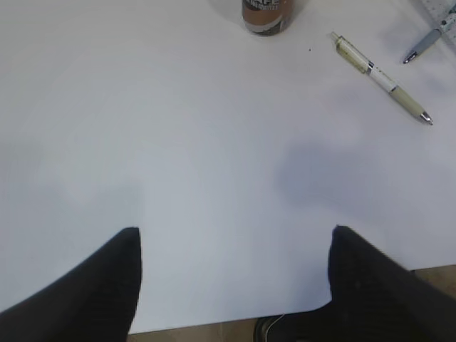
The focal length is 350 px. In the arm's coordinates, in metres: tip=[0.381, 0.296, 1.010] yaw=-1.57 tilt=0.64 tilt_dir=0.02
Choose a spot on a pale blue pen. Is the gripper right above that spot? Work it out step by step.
Pale blue pen: pixel (447, 23)
Spot straight below the gripper: (234, 254)
Offset right in the image ≈ 0.239 m
Offset up in the image ≈ 0.256 m
Image right, in the arm's axes = (cos(yaw), sin(yaw)) = (cos(-1.57), sin(-1.57)) = (0.001, -1.000)
Image up, in the arm's axes = (-sin(yaw), cos(yaw)) = (1.000, 0.001)
Move = offset right * image right + offset up * image up = 0.239 * (0.001, -1.000) + 0.256 * (1.000, 0.001) = (0.256, -0.239) m
Goal = tip + move = (0.381, 0.296) + (0.256, -0.239) = (0.637, 0.057) m
Length of the move = sqrt(0.256^2 + (-0.239)^2) = 0.350 m
Lined up (within 0.02 m)? 0.350 >= 0.02, so no
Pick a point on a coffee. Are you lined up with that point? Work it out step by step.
Coffee: pixel (266, 17)
Spot straight below the gripper: (234, 254)
Offset right in the image ≈ 0.033 m
Offset up in the image ≈ 0.246 m
Image right, in the arm's axes = (cos(yaw), sin(yaw)) = (cos(-1.57), sin(-1.57)) = (0.001, -1.000)
Image up, in the arm's axes = (-sin(yaw), cos(yaw)) = (1.000, 0.001)
Move = offset right * image right + offset up * image up = 0.033 * (0.001, -1.000) + 0.246 * (1.000, 0.001) = (0.246, -0.033) m
Goal = tip + move = (0.381, 0.296) + (0.246, -0.033) = (0.627, 0.263) m
Length of the move = sqrt(0.246^2 + (-0.033)^2) = 0.248 m
Lined up (within 0.02 m)? 0.248 >= 0.02, so no
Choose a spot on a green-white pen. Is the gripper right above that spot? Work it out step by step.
Green-white pen: pixel (344, 46)
Spot straight below the gripper: (234, 254)
Offset right in the image ≈ 0.123 m
Offset up in the image ≈ 0.229 m
Image right, in the arm's axes = (cos(yaw), sin(yaw)) = (cos(-1.57), sin(-1.57)) = (0.001, -1.000)
Image up, in the arm's axes = (-sin(yaw), cos(yaw)) = (1.000, 0.001)
Move = offset right * image right + offset up * image up = 0.123 * (0.001, -1.000) + 0.229 * (1.000, 0.001) = (0.229, -0.123) m
Goal = tip + move = (0.381, 0.296) + (0.229, -0.123) = (0.610, 0.173) m
Length of the move = sqrt(0.229^2 + (-0.123)^2) = 0.260 m
Lined up (within 0.02 m)? 0.260 >= 0.02, so no
